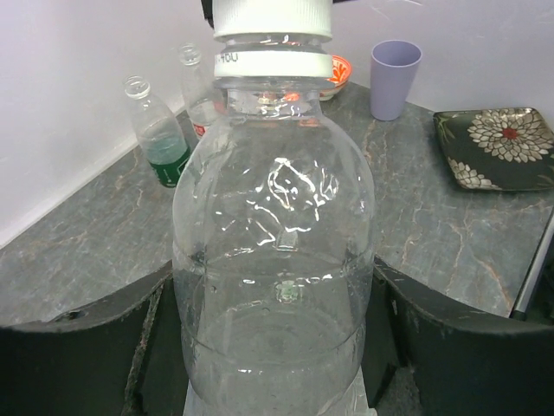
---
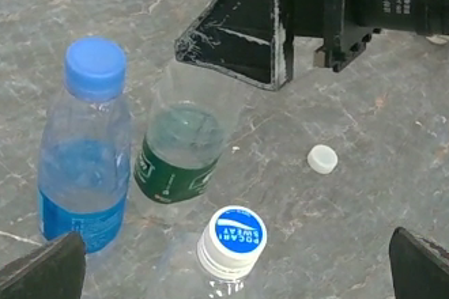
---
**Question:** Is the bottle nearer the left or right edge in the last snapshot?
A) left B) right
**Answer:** A

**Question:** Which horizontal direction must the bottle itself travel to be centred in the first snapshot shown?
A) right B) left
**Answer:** A

